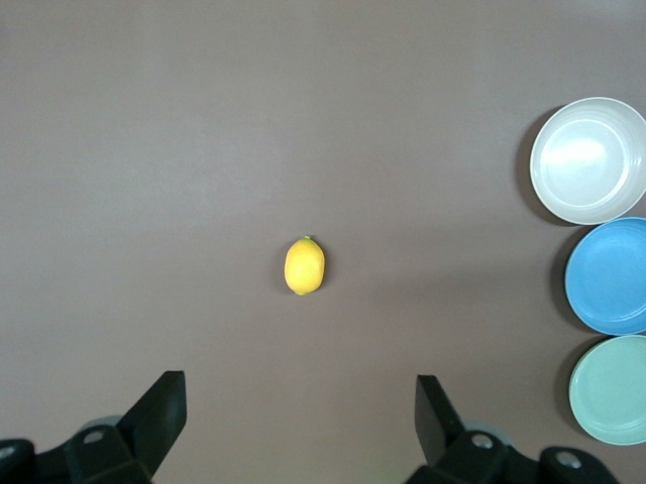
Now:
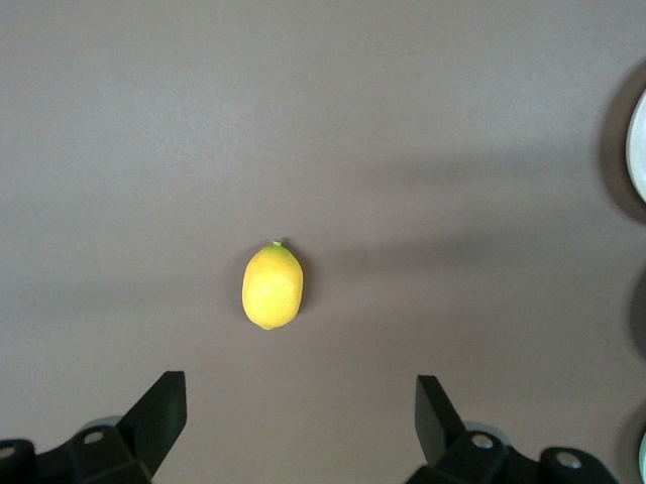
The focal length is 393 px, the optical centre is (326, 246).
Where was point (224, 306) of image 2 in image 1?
[269, 283]
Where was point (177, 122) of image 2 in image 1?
[243, 161]
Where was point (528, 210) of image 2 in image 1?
[472, 214]
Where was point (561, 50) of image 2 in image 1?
[484, 114]
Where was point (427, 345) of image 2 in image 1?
[410, 311]
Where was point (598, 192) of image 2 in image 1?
[518, 202]
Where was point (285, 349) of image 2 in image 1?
[310, 315]
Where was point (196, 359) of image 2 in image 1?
[248, 323]
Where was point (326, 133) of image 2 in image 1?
[338, 167]
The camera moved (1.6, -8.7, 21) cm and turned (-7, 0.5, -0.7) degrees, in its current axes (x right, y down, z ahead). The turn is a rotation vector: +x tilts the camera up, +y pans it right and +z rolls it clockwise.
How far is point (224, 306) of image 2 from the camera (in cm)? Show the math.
In image 1: (269, 283)
Lens distortion: small
With the camera's turn undone = (269, 283) rotated by (7, -0.5, 0.7) degrees = (266, 234)
Shift in y = 234 - 306 = -72 px
Pixels from centre = 234 - 246 = -12 px
Depth = (focal length * move down - pixels from centre * move ahead) / shift = (393 * (-8.7) - (-12) * 21) / (-72) = (-3419.1 - (-252)) / (-72) = -3167.1 / (-72) = 44.0 cm
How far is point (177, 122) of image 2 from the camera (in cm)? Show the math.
In image 1: (243, 161)
Lens distortion: small
With the camera's turn undone = (243, 161) rotated by (7, -0.5, 0.7) degrees = (238, 108)
Shift in x = 238 - 177 = 61 px
Pixels from centre = 238 - 326 = -88 px
Depth = (focal length * move right - pixels from centre * move ahead) / shift = (393 * 1.6 - (-88) * 21) / 61 = (628.8 - (-1848)) / 61 = 2476.8 / 61 = 40.6 cm
